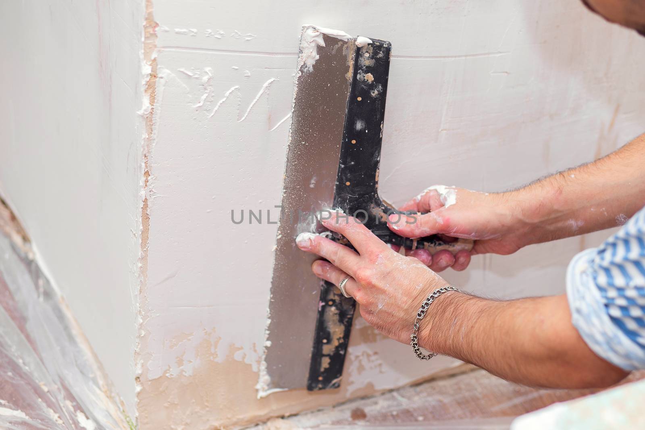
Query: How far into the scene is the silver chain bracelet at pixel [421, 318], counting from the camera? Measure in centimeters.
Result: 69.9 cm
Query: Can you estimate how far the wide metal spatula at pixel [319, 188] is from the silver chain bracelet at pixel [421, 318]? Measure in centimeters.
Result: 16.0 cm
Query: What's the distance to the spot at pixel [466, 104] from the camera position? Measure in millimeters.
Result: 811 mm
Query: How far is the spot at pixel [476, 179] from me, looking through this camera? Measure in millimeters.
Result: 873 mm
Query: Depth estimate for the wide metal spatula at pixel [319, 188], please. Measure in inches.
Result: 29.5 in
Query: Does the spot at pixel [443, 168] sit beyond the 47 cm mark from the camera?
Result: yes
